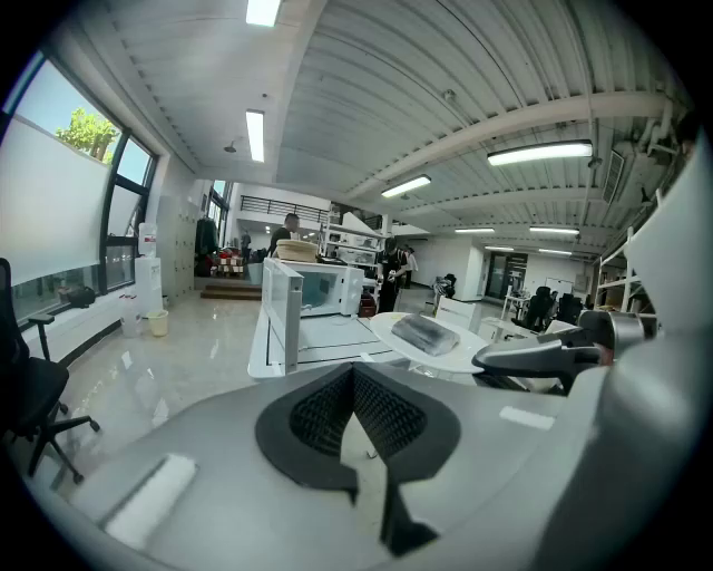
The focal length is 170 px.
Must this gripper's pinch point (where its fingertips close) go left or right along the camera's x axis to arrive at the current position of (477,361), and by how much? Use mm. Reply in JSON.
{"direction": "right", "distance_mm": 99}

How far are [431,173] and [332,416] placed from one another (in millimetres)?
3523

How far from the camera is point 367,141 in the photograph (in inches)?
79.34

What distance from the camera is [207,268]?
3.240 m

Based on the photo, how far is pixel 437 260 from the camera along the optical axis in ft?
18.628

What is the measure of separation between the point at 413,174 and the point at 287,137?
2227mm

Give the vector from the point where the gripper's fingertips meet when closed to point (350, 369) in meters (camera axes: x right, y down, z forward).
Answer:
(-0.011, -0.001, -0.014)

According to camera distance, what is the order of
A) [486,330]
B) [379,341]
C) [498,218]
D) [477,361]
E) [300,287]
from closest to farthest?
[477,361]
[300,287]
[379,341]
[486,330]
[498,218]

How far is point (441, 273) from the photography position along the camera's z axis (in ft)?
18.393

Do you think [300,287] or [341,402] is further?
[300,287]

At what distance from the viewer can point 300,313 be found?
1.107 ft

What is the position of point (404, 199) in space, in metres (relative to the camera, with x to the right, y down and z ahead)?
(1.083, -1.834, 3.335)

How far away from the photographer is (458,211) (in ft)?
12.902

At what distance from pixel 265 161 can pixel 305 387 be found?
12.046ft

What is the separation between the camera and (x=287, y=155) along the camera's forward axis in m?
2.371

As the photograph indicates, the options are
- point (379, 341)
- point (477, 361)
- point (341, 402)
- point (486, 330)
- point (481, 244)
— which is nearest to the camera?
point (341, 402)

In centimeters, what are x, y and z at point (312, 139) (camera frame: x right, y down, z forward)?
(-62.8, -213.8, 201.0)

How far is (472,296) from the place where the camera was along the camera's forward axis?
541.2 cm

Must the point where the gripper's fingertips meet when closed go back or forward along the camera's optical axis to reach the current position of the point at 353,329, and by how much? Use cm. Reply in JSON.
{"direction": "forward", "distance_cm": 60.5}

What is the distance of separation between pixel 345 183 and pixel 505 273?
6202 mm

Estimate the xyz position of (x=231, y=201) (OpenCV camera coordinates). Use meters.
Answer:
(-3.545, -2.368, 3.901)

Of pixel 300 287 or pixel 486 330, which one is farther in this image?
pixel 486 330

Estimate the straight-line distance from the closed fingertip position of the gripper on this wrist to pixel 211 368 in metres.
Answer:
1.788

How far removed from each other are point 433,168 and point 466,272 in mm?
3997

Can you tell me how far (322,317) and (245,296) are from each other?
10.269 feet

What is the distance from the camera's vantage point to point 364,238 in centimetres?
439.3
